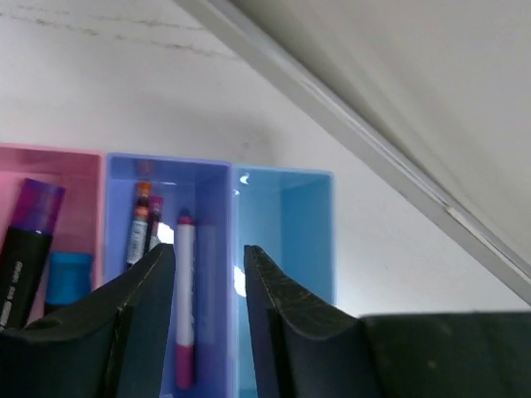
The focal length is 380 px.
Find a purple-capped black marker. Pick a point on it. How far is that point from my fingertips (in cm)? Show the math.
Where the fingertips would meet: pixel (208, 251), depth ≈ 14.9 cm
Purple-capped black marker: pixel (21, 258), depth ≈ 23.5 cm
Forward = object depth − fingertip depth = 23.5 − 14.9 = 8.6 cm
Right of the fingertips ≈ -12.0 cm
Down from the fingertips ≈ 1.4 cm
Total distance = √(forward² + right² + down²) = √(8.6² + (-12.0)² + 1.4²) = 14.8 cm
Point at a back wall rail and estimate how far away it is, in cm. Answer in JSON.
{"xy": [347, 127], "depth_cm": 37.1}
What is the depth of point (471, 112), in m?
0.31
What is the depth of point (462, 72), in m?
0.29
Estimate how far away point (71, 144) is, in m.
0.27
